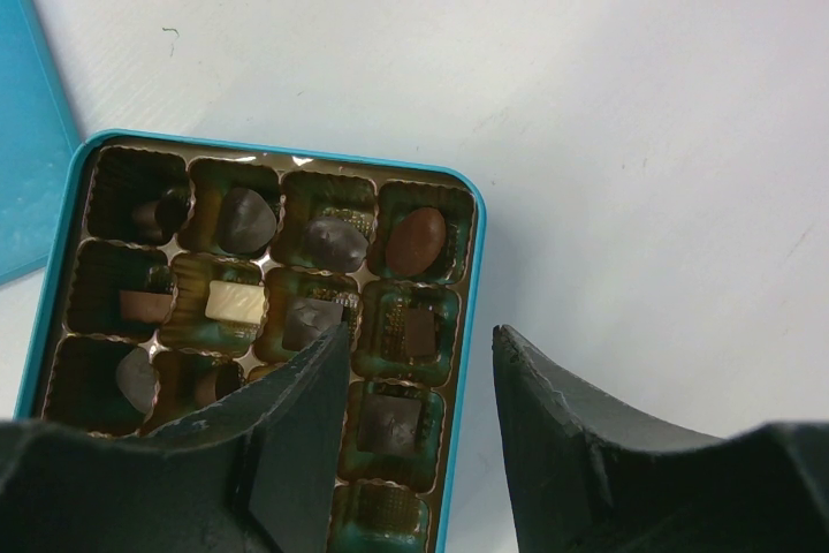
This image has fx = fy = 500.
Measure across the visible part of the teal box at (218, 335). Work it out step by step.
Real span ≈ 18.3 cm
Edges: (38, 311), (465, 370)
Apparent span = √((465 - 38)² + (370 - 311)²) = 431 px
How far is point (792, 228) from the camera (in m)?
0.255
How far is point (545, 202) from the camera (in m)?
0.262
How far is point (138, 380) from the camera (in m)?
0.232
